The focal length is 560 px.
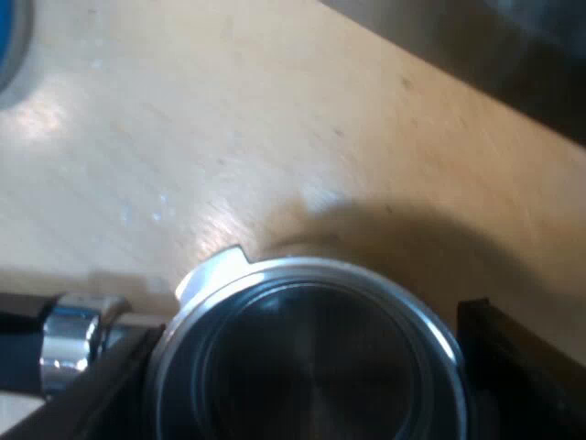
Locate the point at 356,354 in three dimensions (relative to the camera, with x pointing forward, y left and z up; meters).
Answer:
(0.120, -0.012, -0.027)

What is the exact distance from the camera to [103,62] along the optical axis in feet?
0.427

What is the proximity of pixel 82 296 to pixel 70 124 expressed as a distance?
0.042m

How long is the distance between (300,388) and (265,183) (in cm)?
4.6

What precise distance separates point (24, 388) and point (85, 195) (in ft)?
0.149

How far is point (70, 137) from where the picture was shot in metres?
0.134

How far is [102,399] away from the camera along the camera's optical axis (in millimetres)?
80

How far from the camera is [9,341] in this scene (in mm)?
124

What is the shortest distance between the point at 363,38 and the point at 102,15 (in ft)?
0.196

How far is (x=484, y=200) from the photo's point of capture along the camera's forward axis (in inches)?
4.72

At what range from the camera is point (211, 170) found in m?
0.129

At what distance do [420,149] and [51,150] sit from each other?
0.087 meters

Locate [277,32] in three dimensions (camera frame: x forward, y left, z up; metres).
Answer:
(0.122, 0.005, 0.043)

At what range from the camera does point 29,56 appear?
0.436 ft

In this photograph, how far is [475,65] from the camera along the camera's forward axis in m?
0.116

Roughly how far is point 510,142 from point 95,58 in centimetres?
9.4

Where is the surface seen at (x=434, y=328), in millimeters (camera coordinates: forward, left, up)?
(101, -24, -18)

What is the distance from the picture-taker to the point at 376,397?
12.1cm

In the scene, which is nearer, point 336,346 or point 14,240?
point 336,346
